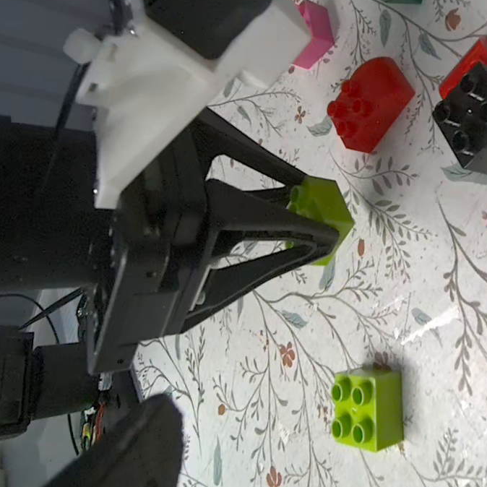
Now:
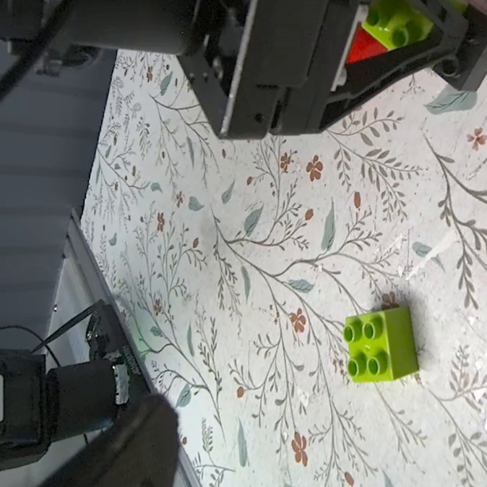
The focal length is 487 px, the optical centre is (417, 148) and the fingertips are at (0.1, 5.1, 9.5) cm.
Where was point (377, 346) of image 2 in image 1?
[364, 412]
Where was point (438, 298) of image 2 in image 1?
[432, 373]
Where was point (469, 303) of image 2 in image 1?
[463, 387]
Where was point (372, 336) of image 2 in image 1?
[360, 401]
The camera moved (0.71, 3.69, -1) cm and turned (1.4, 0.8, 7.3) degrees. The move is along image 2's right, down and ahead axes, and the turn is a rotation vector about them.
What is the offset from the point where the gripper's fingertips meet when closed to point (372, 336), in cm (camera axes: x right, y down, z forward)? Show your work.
Match in image 1: (360, 401)
Lens distortion: small
Corrected for the turn = (360, 401) rotated by (-1.4, -0.8, -7.3) degrees = (386, 422)
Disparity in y = 422 - 336 = 86 px
Pixels from centre = 422 - 148 = 274 px
Depth = (focal length * move down - pixels from centre * move ahead) / disparity = (487 * 3.69 - 274 * (-1)) / 86 = (1797.03 - (-274)) / 86 = 2071.03 / 86 = 24.1 cm
Right of the camera: about -2.2 cm
Down from the camera: about 8.7 cm
From the fingertips = (right, down, depth) - fingertips = (-2.2, 8.7, 24.1) - (0.1, 5.1, 9.5) = (-2.3, 3.6, 14.6) cm
Is that point where the fingertips would close? no
